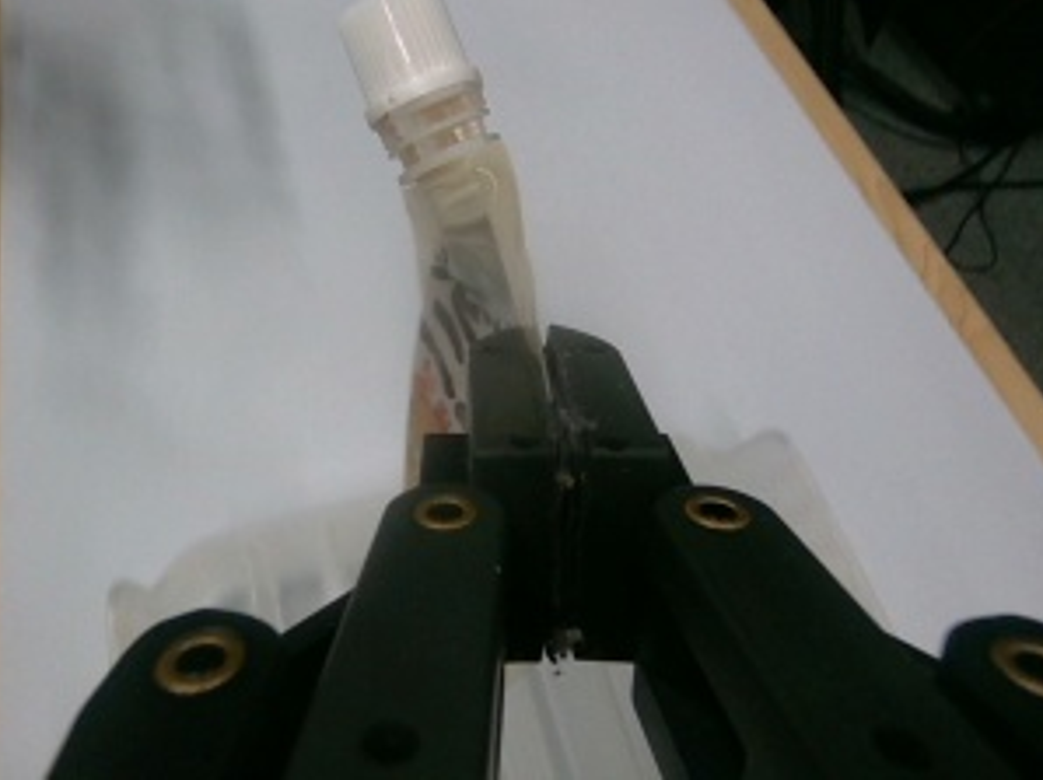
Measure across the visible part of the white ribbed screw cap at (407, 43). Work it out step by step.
Real size ~ 1.7 cm
Edge pixels: (354, 64), (452, 27)
Size in the image = sqrt((452 - 354)**2 + (64 - 27)**2) = 105 px
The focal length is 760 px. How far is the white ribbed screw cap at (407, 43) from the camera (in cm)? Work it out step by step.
Depth = focal length * real size / size in the image = 760 * 1.7 / 105 = 12.3 cm
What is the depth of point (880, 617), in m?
0.340
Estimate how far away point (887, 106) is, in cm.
152.8
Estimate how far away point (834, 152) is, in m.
0.515
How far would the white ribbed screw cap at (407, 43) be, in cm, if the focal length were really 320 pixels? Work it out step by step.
Depth = focal length * real size / size in the image = 320 * 1.7 / 105 = 5.2 cm
